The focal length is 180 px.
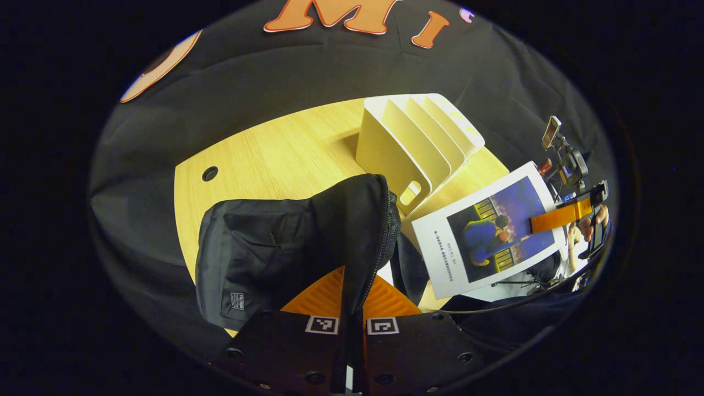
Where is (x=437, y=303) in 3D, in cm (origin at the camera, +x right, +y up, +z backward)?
(19.7, -26.3, -30.3)

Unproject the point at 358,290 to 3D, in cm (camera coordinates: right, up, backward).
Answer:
(0.5, -6.3, -9.7)

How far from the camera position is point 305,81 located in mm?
424

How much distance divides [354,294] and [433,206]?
39.7 cm

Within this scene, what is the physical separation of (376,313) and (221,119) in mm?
622

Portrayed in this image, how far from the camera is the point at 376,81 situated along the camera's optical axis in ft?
1.838

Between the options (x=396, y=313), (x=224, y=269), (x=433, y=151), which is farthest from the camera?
(x=433, y=151)

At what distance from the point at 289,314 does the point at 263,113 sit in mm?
620

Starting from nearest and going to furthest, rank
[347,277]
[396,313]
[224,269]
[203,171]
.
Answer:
[396,313] → [347,277] → [224,269] → [203,171]

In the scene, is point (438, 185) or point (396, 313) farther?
point (438, 185)

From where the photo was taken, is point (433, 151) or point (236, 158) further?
point (236, 158)

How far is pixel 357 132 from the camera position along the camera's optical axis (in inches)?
20.75

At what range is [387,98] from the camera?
0.328 meters

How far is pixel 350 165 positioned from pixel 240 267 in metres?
0.372

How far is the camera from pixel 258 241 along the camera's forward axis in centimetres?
28.4

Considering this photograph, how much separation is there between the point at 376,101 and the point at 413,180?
0.208m

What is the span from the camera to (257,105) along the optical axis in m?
0.418

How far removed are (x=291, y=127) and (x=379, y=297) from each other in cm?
58.0

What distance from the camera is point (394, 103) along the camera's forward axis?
326 millimetres

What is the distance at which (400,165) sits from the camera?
322mm

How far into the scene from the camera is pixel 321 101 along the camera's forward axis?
1.822 feet

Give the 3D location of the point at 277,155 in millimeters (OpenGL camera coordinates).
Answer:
(-206, 147, -448)

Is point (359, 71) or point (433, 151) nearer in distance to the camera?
point (433, 151)
